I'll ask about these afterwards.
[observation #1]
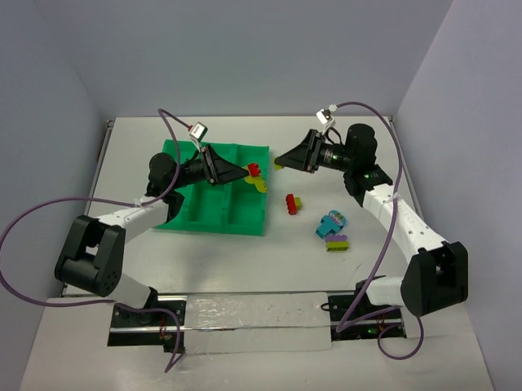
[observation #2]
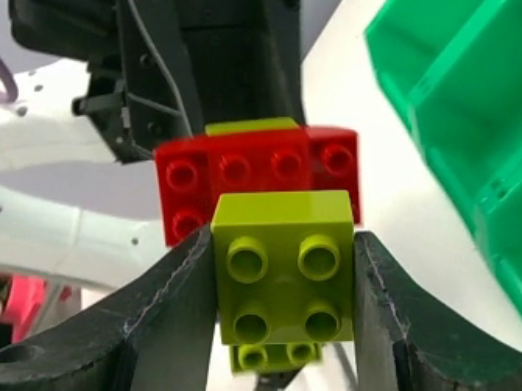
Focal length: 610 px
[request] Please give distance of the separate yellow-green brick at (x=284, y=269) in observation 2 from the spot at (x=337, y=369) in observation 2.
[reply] approx. 0.453 meters
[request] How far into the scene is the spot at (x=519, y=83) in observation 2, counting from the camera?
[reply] approx. 0.455 meters
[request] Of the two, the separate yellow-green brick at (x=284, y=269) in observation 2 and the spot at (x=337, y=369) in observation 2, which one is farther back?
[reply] the spot at (x=337, y=369) in observation 2
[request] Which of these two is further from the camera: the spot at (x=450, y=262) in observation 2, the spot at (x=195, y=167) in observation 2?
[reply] the spot at (x=450, y=262) in observation 2
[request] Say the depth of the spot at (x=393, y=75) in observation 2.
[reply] approx. 0.564 meters
